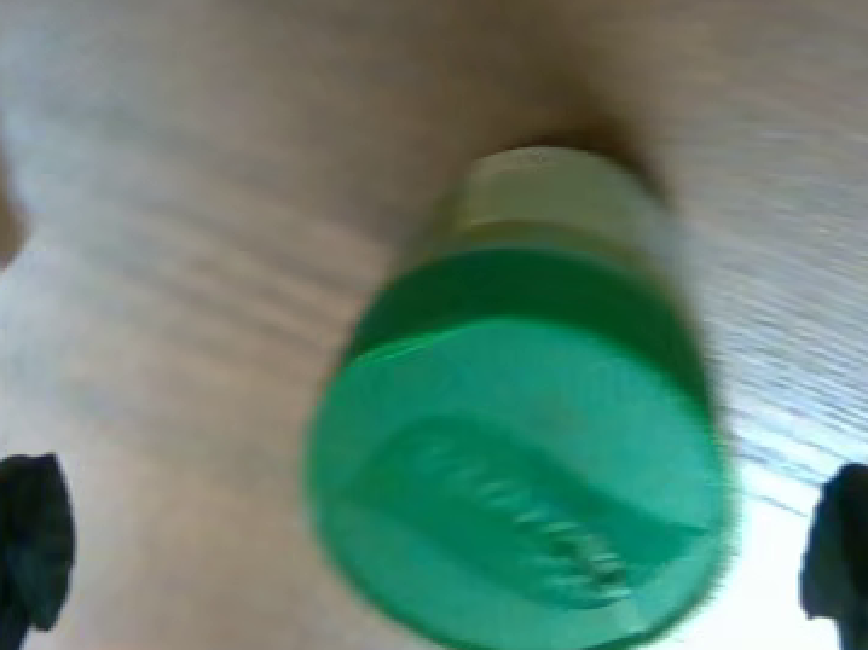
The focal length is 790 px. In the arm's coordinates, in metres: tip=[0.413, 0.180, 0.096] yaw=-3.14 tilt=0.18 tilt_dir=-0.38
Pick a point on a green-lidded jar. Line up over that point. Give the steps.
Green-lidded jar: pixel (521, 489)
Where the gripper would land: (444, 431)
Offset right in the image ≈ 0.011 m
Offset up in the image ≈ -0.007 m
Image right, in the arm's axes = (cos(yaw), sin(yaw)) = (cos(-3.14), sin(-3.14)) = (-1.000, -0.002)
Image up, in the arm's axes = (-sin(yaw), cos(yaw)) = (0.002, -1.000)
Move = offset right × image right + offset up × image up = 0.011 × (-1.000, -0.002) + (-0.007) × (0.002, -1.000) = (-0.011, 0.007) m
Goal = tip + move = (0.413, 0.180) + (-0.011, 0.007) = (0.402, 0.187) m
Distance to move = √((-0.011)² + 0.007²) = 0.013 m
Already lined up (within 0.02 m)? 0.013 < 0.02, so yes
